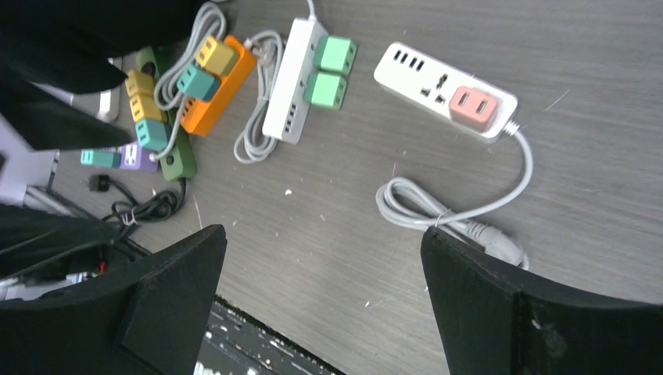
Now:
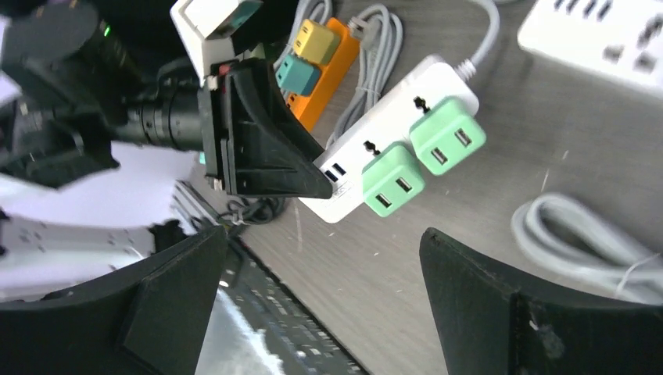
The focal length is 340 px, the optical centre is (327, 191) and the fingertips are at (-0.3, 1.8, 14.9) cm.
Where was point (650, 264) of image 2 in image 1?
[446, 214]
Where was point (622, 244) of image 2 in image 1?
[434, 205]
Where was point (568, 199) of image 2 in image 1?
[406, 180]
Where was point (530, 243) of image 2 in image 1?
[388, 210]
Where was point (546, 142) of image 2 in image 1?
[393, 144]
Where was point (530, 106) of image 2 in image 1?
[383, 120]
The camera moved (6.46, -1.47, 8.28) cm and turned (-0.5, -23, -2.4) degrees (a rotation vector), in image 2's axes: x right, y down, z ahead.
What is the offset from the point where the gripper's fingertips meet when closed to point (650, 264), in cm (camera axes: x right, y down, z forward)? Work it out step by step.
Same point in image 1: (446, 214)
Lens distortion: small
Corrected for the turn = (446, 214) rotated by (0.5, 23, 2.4) degrees = (635, 227)
Disparity in y = 227 - 264 = -37 px
Pixels from centre = 227 - 191 = 36 px
Depth = (focal length * move down - pixels from centre * move ahead) / disparity = (340 * (-1.47) - 36 * 8.28) / (-37) = (-499.8 - 298.08) / (-37) = -797.88 / (-37) = 21.6 cm
Right of the camera ~ 20.8 cm
Down from the camera ~ 4.7 cm
From the fingertips = (right, down, depth) - fingertips = (20.8, 4.7, 21.6) - (-0.3, 1.8, 14.9) = (21.1, 2.9, 6.7) cm
Would the fingertips close on that exact spot? no
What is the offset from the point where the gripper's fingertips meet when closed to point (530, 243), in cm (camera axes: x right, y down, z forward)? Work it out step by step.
Same point in image 1: (388, 210)
Lens distortion: small
Corrected for the turn = (388, 210) rotated by (0.5, 23, 2.4) degrees = (548, 216)
Disparity in y = 216 - 243 = -27 px
Pixels from centre = 216 - 191 = 25 px
Depth = (focal length * move down - pixels from centre * move ahead) / disparity = (340 * (-1.47) - 25 * 8.28) / (-27) = (-499.8 - 207) / (-27) = -706.8 / (-27) = 26.2 cm
Right of the camera ~ 15.8 cm
Down from the camera ~ 4.0 cm
From the fingertips = (right, down, depth) - fingertips = (15.8, 4.0, 26.2) - (-0.3, 1.8, 14.9) = (16.1, 2.2, 11.3) cm
Would the fingertips close on that exact spot? no
